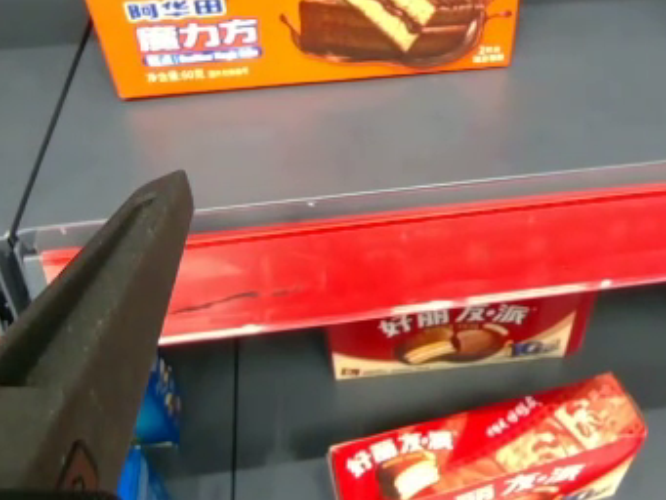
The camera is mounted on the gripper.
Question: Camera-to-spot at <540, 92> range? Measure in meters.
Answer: 0.281

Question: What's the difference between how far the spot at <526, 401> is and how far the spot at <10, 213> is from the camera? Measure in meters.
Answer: 0.267

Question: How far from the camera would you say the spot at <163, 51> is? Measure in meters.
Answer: 0.273

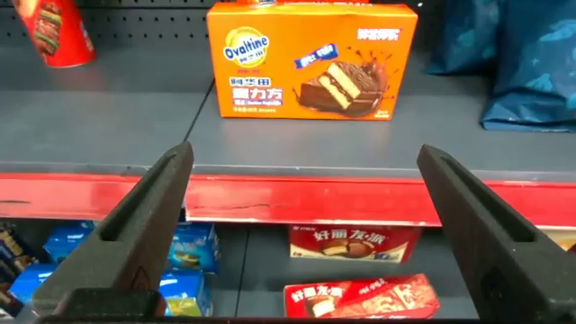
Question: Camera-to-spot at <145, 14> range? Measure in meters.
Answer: 0.441

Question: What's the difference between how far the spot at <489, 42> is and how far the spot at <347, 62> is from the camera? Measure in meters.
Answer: 0.080

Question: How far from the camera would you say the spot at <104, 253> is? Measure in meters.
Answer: 0.071

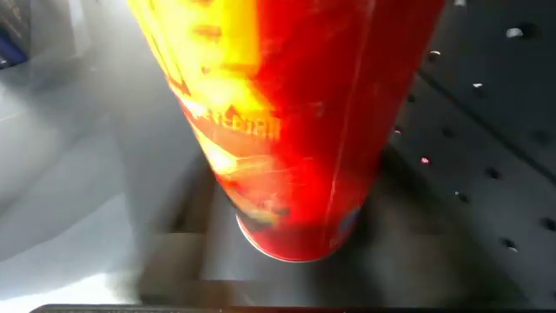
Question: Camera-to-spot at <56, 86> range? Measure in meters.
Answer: 0.258

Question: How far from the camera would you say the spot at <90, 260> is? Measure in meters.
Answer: 0.167

